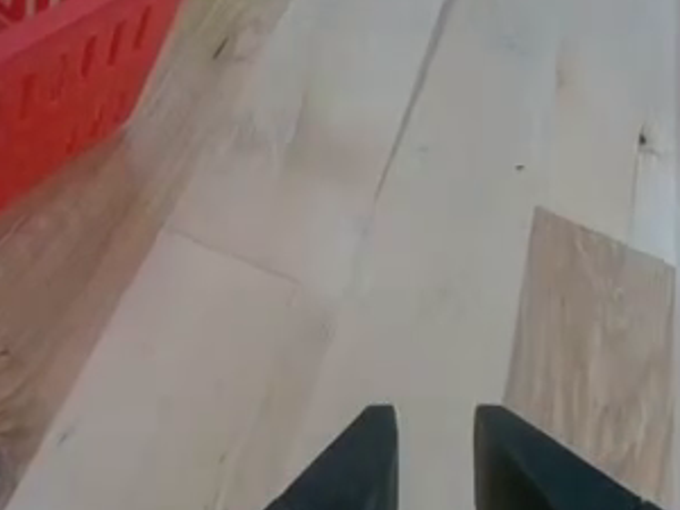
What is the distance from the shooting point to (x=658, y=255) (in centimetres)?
21.1

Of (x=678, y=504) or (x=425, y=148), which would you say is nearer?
(x=678, y=504)

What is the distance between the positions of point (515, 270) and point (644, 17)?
0.496 ft

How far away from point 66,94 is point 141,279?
41 millimetres

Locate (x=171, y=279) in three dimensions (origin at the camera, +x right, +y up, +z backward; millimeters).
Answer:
(-37, -6, -163)

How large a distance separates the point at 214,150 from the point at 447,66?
3.38 inches

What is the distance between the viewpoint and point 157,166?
179mm

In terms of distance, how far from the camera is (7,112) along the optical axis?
12.6 cm

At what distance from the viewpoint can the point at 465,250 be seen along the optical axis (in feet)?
0.63

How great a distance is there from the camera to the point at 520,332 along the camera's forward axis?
18.1 centimetres

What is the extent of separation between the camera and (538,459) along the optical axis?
83 mm

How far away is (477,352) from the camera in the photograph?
6.86 inches

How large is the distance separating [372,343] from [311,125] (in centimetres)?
6.6

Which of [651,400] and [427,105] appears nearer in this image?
[651,400]

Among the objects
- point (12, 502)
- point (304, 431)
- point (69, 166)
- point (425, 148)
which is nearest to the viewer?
point (12, 502)

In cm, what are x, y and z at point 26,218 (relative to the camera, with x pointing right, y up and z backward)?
(-6.7, 0.8, -16.2)

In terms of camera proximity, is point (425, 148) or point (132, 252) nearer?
point (132, 252)

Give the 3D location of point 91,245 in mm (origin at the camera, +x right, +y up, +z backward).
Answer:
(-54, 2, -162)

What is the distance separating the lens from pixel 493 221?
0.657 ft

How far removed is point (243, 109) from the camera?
0.647 feet

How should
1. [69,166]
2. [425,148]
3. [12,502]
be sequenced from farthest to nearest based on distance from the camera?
1. [425,148]
2. [69,166]
3. [12,502]

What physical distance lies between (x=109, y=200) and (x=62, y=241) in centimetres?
1.5
